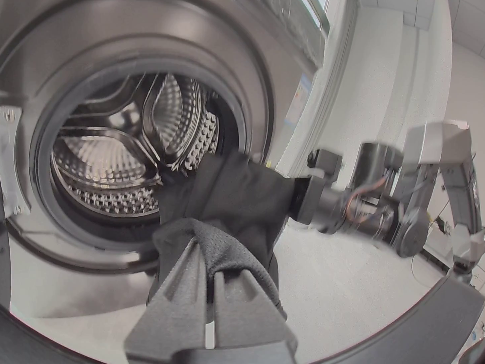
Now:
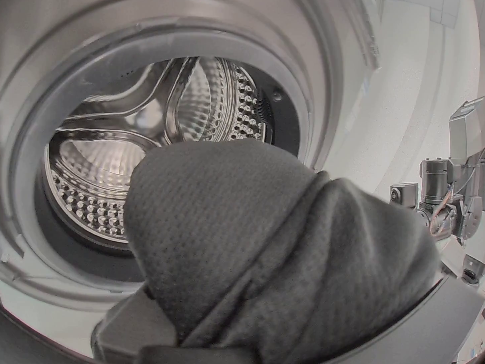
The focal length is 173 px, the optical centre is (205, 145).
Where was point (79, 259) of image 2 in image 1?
[73, 219]
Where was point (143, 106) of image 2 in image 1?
[123, 108]
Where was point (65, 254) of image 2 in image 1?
[63, 211]
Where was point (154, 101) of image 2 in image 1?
[132, 105]
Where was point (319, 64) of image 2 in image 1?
[247, 69]
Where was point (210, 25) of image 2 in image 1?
[158, 54]
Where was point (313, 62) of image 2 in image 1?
[242, 68]
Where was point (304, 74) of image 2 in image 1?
[234, 77]
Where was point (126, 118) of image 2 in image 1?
[110, 118]
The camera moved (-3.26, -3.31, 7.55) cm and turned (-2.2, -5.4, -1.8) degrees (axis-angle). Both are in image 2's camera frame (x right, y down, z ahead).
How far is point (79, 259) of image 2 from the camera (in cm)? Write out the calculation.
In image 1: (73, 219)
Lens distortion: too large to triangulate
Depth: about 14.1 cm
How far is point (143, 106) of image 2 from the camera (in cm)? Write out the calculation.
In image 1: (123, 108)
Lens distortion: too large to triangulate
Depth: about 35.8 cm
